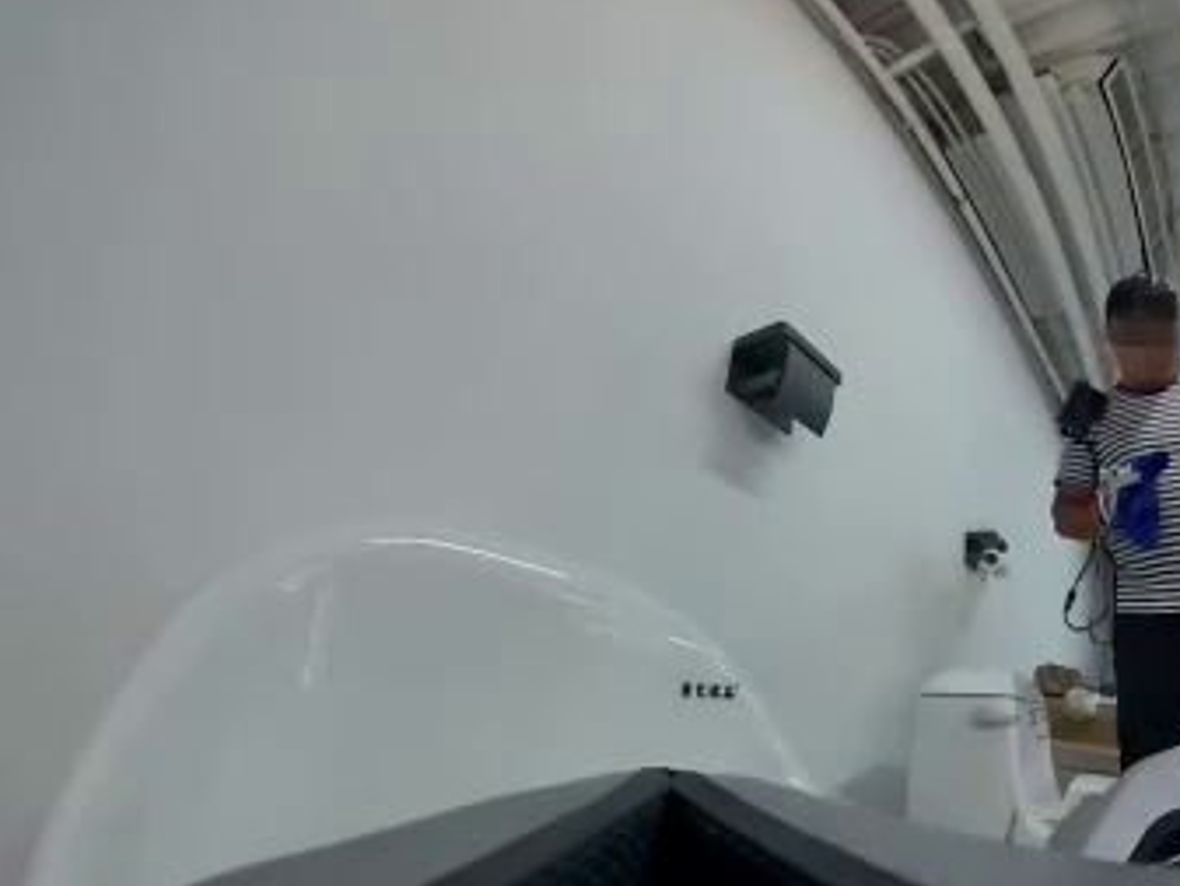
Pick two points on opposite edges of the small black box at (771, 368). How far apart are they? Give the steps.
Real size ≈ 19.8 cm
Edges: (733, 341), (833, 413)
Size in pixels = √((833 - 733)² + (413 - 341)²) = 123 px
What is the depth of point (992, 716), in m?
0.768
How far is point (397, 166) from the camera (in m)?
0.510
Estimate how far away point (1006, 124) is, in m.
1.658
